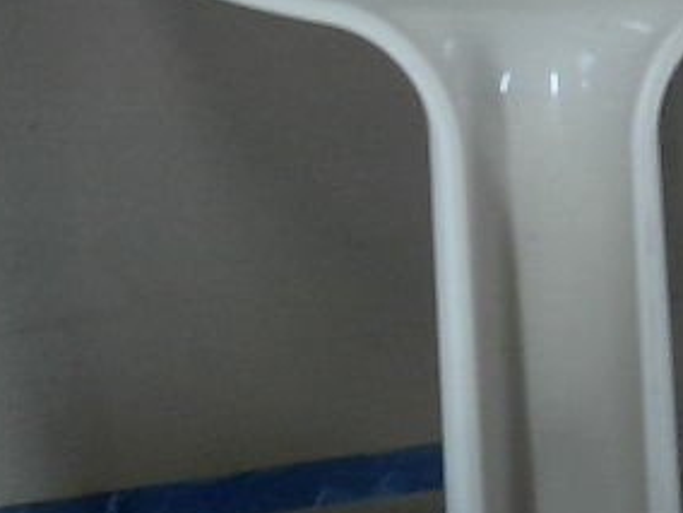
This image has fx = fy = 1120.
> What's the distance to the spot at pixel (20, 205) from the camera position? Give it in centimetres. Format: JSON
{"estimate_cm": 24.5}
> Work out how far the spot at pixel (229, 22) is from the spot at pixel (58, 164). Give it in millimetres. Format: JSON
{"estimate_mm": 47}
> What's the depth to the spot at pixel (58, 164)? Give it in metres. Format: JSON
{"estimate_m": 0.243}
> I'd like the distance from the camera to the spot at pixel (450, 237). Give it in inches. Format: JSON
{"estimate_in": 5.8}
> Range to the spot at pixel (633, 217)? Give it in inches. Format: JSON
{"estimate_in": 5.7}
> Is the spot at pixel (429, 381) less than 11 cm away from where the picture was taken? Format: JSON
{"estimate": false}
